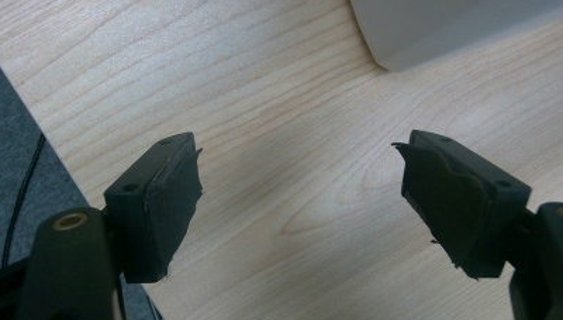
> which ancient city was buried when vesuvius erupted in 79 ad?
pompeii
> ok so the surface at <252, 134> and the point seen at <434, 26>, which one is further away from the camera in this shot
the surface at <252, 134>
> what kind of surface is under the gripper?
a light wood-grain tabletop
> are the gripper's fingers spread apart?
yes, they're apart
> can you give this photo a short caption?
open gripper, nothing held
> Quick one: depth of the surface at <448, 34> in millimeters?
102 millimeters
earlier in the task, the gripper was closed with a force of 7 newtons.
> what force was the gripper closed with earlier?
7 newtons
